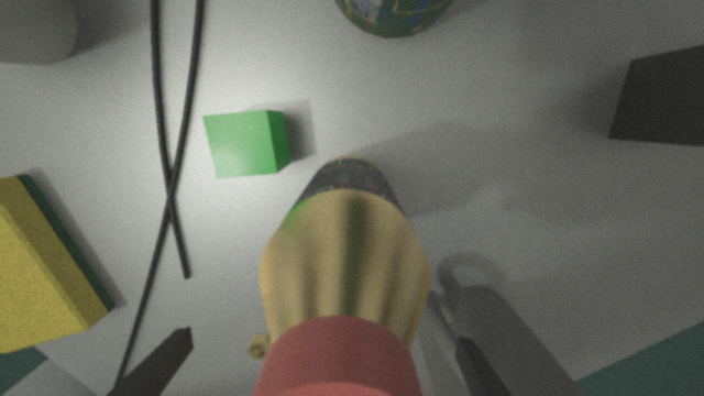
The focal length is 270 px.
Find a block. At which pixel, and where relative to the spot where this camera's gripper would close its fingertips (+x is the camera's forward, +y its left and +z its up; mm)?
(246, 143), offset (50, 45, 75)

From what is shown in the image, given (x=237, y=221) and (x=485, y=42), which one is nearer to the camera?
(x=485, y=42)

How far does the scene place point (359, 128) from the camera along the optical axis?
0.169m

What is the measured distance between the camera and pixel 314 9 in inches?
5.95

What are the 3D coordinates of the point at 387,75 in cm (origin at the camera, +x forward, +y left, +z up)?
(16.1, -2.1, 7.2)

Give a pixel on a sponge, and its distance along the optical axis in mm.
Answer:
(42, 272), 171 mm

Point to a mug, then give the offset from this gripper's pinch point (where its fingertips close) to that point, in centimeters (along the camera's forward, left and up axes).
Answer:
(494, 340), offset (6.3, -8.9, -3.3)

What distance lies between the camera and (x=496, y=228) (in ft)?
0.616

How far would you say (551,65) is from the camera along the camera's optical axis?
0.521 ft

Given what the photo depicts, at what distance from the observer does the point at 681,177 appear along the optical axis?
0.581 ft

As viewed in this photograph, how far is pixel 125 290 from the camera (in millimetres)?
203

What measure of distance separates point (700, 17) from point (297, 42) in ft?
0.740

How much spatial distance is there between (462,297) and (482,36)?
0.543 ft

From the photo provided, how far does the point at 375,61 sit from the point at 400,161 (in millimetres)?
61

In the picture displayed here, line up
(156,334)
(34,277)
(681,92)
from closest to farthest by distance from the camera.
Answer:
(681,92), (34,277), (156,334)

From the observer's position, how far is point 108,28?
15.4 centimetres

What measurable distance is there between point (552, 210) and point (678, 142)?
0.067 m

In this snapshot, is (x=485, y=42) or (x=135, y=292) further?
(x=135, y=292)

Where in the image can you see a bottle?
(343,277)

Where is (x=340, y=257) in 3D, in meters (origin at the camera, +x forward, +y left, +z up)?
(0.062, 0.003, -0.014)

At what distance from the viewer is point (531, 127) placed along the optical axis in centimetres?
16.9

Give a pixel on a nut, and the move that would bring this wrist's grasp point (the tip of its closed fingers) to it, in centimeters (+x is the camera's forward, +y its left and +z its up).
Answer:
(256, 350), offset (12.4, 6.6, -7.3)
